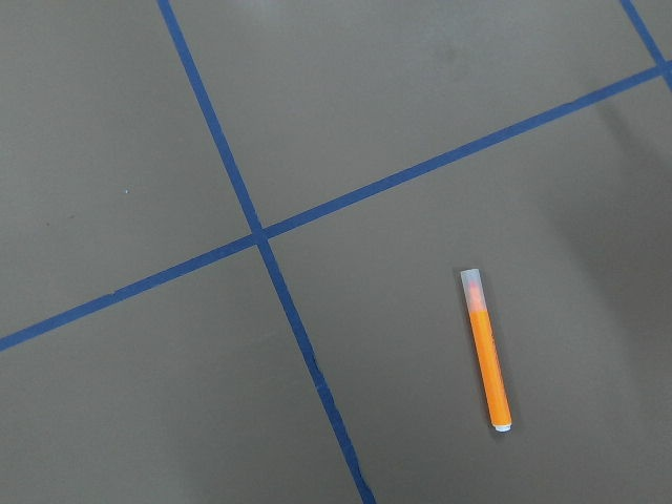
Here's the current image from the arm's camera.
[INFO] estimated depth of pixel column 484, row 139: 0.436 metres
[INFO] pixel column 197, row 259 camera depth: 0.420 metres
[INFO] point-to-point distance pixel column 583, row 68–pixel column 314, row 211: 0.280 metres
